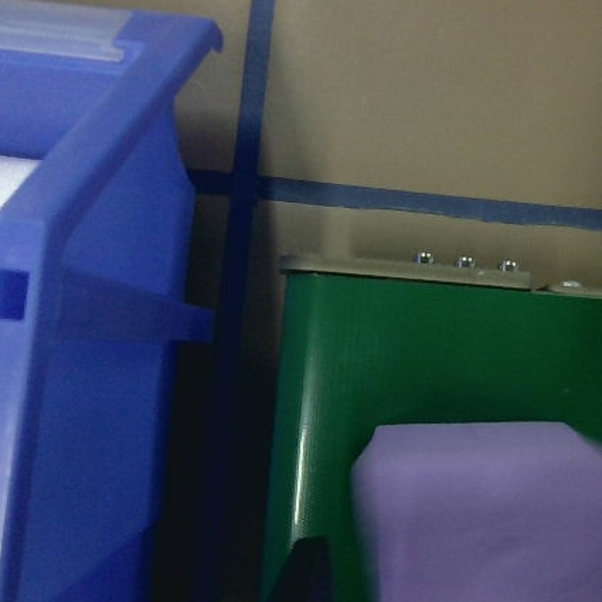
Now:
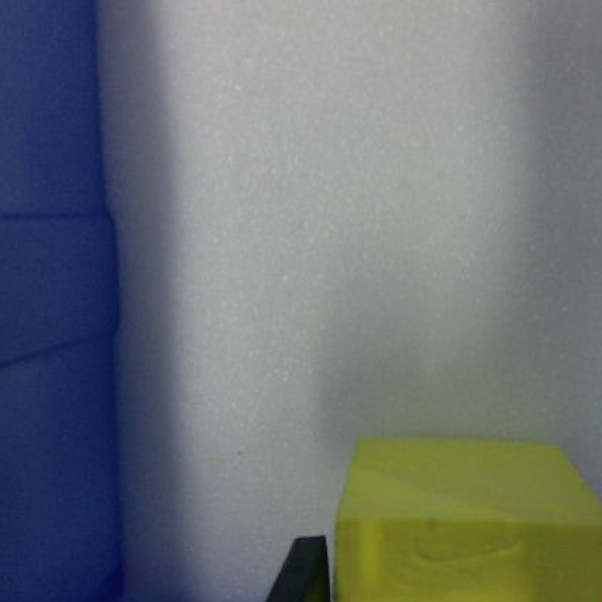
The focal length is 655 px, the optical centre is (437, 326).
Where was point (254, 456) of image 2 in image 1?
out of view
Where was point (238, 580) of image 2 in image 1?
out of view
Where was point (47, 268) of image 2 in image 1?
out of view
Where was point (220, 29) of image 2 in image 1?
out of view
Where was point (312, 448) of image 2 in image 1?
out of view
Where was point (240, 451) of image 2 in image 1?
out of view
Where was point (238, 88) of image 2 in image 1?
out of view
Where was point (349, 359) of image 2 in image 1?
out of view
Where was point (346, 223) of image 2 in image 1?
out of view
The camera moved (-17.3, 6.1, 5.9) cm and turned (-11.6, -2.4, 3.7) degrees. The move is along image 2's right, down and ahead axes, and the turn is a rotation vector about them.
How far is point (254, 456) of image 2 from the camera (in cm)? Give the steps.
Same point in image 1: out of view, so can't triangulate
Depth: about 19.7 cm
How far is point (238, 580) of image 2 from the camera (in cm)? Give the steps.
Same point in image 1: out of view, so can't triangulate
Depth: about 20.2 cm
